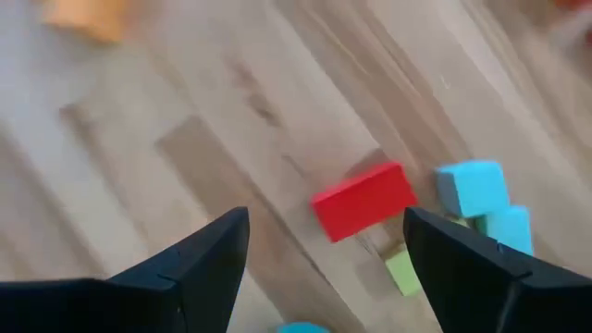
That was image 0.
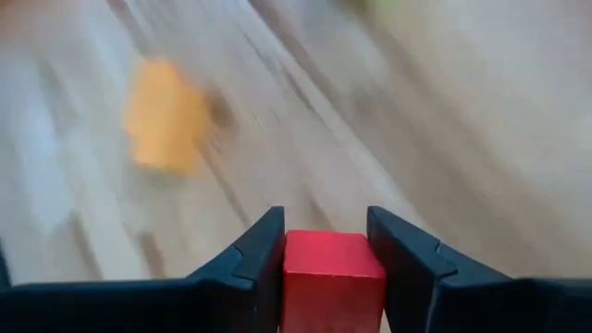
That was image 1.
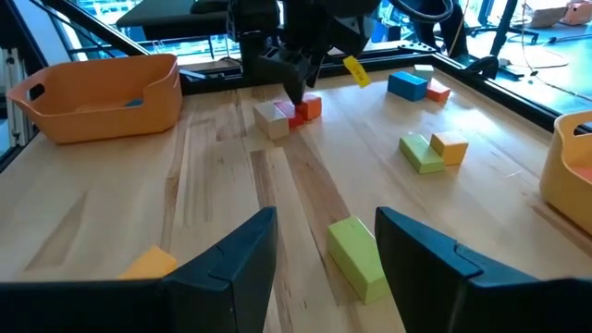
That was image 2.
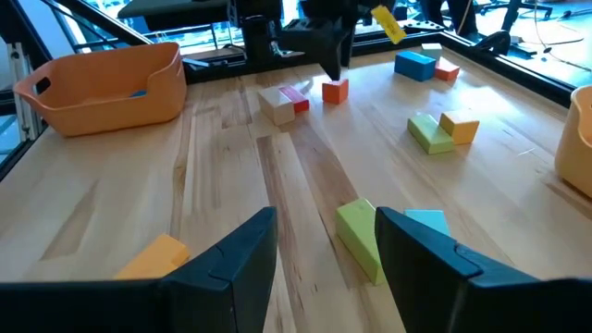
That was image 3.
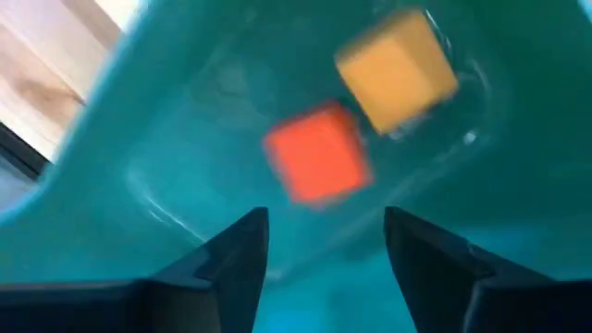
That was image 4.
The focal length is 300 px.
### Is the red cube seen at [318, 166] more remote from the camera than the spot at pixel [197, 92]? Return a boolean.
false

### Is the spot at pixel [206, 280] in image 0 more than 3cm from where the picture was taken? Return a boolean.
true

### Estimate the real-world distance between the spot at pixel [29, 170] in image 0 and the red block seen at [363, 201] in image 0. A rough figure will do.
Approximately 24cm.

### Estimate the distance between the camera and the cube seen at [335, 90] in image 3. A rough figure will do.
Depth: 43cm.

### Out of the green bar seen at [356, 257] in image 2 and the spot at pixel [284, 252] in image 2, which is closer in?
The green bar seen at [356, 257] in image 2 is in front.

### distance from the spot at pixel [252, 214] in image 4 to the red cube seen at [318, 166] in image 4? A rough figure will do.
Around 3cm, point to point.

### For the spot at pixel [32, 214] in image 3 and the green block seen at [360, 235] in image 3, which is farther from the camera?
The spot at pixel [32, 214] in image 3 is the more distant one.

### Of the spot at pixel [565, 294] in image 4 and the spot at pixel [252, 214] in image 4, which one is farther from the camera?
I'd go with the spot at pixel [252, 214] in image 4.

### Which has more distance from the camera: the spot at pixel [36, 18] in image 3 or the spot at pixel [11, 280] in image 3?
Looks like the spot at pixel [36, 18] in image 3.

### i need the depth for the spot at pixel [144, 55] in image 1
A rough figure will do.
Roughly 26cm.

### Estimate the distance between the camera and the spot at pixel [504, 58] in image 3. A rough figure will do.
Somewhere near 49cm.

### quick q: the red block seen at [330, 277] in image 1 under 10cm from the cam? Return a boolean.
true

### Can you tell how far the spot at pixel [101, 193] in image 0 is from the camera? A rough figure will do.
22cm.

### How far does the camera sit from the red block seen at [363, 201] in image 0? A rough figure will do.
Maybe 18cm.

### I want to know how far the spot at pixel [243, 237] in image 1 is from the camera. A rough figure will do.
About 8cm from the camera.

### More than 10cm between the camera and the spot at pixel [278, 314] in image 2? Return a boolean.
true

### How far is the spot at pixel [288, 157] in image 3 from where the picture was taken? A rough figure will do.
It's roughly 35cm from the lens.

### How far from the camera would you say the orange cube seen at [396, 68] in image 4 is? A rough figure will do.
10cm.

